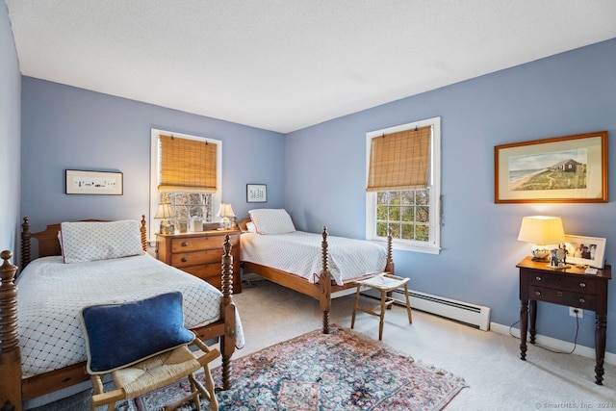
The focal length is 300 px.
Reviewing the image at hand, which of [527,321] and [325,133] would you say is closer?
[527,321]

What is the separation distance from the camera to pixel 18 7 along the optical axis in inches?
79.2

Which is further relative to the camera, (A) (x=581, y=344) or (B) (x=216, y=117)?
(B) (x=216, y=117)

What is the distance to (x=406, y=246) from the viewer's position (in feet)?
12.0

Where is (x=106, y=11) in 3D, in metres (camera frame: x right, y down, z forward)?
(-1.37, -1.33, 2.03)

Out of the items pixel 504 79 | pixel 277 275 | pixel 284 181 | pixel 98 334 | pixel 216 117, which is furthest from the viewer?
pixel 284 181

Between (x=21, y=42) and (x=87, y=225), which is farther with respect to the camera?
(x=87, y=225)

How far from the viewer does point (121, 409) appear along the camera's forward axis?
1.82 metres

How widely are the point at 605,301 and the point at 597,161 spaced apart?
1106 millimetres

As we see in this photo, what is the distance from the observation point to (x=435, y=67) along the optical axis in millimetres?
2865

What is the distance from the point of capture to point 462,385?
2.05m

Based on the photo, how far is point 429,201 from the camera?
3.48m

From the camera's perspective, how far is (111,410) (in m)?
1.40

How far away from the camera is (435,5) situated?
77.4 inches

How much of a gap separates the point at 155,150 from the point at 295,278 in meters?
2.53

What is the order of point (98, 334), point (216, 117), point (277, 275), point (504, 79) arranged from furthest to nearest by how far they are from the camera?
point (216, 117) > point (277, 275) > point (504, 79) > point (98, 334)

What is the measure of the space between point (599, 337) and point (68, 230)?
15.0 feet

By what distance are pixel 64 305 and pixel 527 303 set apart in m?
3.22

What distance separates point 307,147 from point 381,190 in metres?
1.70

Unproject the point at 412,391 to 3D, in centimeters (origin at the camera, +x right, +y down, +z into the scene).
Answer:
(70, 124, 199)

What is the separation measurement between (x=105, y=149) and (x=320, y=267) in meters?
2.93

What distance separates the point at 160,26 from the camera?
221cm

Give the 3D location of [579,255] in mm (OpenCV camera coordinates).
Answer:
(2222, 409, 2438)
